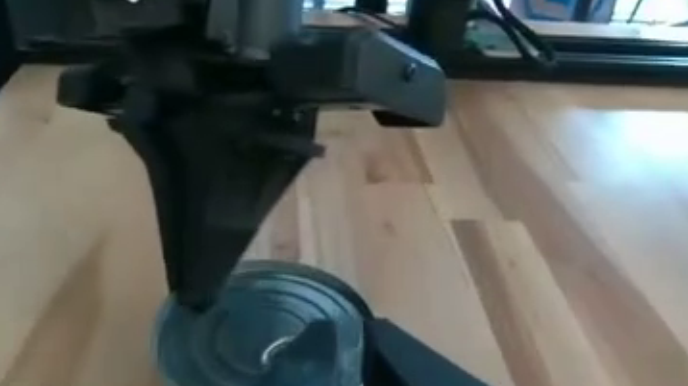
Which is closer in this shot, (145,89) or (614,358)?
(145,89)

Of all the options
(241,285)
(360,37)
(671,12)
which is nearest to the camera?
(360,37)

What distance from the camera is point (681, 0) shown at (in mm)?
3263

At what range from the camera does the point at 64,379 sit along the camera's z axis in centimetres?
23.9

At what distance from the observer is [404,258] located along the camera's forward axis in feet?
1.090

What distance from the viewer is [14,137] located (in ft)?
1.337

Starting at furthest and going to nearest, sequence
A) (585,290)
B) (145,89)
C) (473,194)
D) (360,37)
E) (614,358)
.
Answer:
(473,194)
(585,290)
(614,358)
(145,89)
(360,37)

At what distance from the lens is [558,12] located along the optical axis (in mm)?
2697

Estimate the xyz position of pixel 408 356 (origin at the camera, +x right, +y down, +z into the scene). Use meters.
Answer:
(0.009, 0.023, 0.088)

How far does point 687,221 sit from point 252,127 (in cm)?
29.4

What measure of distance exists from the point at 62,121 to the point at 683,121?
478mm

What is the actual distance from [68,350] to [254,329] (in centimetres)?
8.4

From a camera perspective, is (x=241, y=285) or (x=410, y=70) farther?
(x=241, y=285)

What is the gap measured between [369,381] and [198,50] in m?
0.157

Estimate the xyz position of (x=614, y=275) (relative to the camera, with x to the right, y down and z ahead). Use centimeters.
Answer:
(14.1, 4.4, 33.6)

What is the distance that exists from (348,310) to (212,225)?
0.066 m

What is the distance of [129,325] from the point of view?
270 millimetres

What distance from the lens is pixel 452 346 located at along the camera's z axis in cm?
27.9

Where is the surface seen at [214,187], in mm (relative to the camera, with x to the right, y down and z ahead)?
(-49, -2, 233)

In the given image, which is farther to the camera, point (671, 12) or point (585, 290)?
point (671, 12)

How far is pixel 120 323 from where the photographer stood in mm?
270

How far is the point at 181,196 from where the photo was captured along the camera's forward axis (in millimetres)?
233

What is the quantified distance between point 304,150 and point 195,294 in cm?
7.1
